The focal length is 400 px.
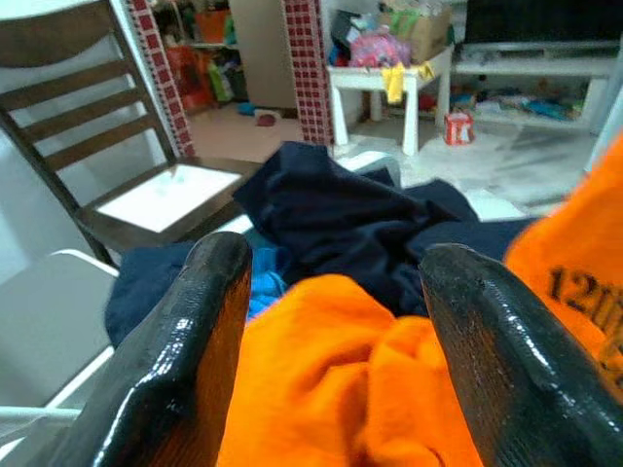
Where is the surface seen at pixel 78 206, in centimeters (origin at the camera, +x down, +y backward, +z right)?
(-7.5, -100.6, -60.4)

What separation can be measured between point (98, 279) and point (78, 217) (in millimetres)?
284

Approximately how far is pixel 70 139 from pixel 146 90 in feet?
0.801

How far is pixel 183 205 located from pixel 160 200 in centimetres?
8.3

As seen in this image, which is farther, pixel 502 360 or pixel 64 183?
pixel 64 183

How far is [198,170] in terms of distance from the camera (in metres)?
1.100

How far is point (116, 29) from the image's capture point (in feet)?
3.470

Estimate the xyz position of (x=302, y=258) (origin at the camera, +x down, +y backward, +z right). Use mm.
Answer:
(21, -375, -13)

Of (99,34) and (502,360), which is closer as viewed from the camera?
(502,360)

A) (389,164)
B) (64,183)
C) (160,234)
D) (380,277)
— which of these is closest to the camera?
(380,277)

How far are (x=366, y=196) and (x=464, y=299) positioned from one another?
12.00 inches

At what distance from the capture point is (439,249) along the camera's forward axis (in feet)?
0.331

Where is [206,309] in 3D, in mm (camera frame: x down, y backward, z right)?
(12, -67, -18)

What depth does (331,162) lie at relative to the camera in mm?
357

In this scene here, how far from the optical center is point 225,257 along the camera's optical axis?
0.275ft

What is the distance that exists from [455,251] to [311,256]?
0.276m

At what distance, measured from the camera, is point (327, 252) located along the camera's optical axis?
361mm

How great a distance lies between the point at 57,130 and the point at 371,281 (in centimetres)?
98.2

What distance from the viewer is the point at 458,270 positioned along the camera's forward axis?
0.086m

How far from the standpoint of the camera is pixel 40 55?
945 mm

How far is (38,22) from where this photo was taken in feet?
3.047

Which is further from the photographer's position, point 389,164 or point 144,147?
point 144,147

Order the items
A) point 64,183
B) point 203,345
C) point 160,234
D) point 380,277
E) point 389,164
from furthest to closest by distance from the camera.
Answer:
point 64,183, point 160,234, point 389,164, point 380,277, point 203,345
